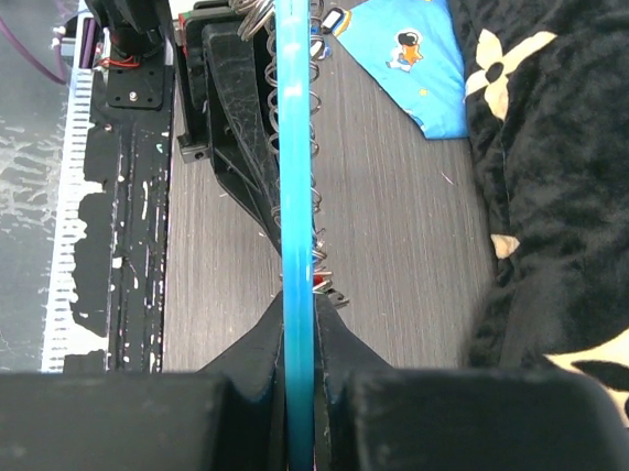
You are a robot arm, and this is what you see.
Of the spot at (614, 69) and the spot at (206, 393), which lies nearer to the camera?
spot at (206, 393)

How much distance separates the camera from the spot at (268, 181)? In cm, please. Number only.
23.0

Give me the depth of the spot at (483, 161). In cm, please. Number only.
56.5

